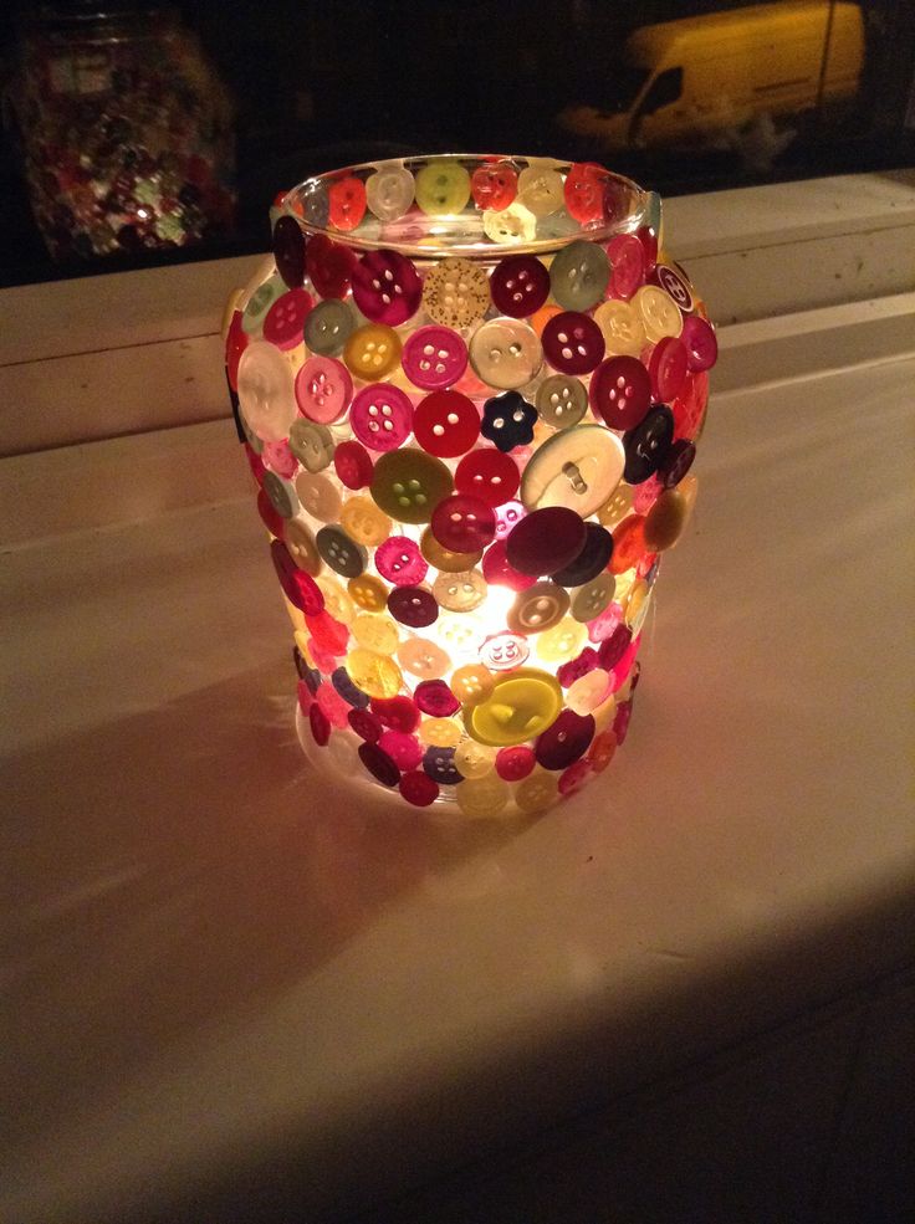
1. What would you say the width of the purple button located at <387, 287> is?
0.6 inches.
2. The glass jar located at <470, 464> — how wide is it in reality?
3.8 inches.
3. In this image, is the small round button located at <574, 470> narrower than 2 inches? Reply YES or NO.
YES.
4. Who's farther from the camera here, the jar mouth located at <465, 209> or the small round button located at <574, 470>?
The jar mouth.
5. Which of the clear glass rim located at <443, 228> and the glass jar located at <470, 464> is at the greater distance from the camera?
The clear glass rim.
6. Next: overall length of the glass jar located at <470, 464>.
5.6 inches.
